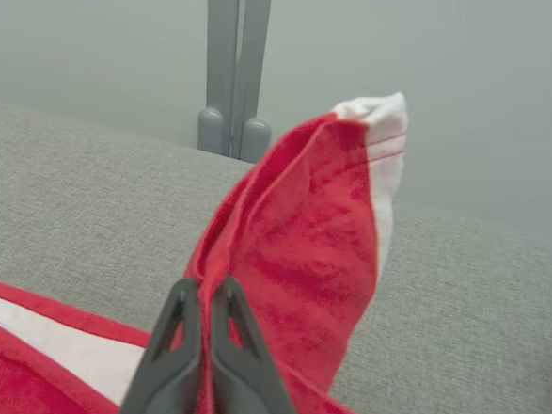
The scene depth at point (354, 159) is 145 millimetres.
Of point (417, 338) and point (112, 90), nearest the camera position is point (417, 338).
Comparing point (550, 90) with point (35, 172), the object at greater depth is point (550, 90).
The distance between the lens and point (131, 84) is 702 millimetres.
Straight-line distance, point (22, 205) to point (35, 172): 41 millimetres.
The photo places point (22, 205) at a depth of 310 millimetres.
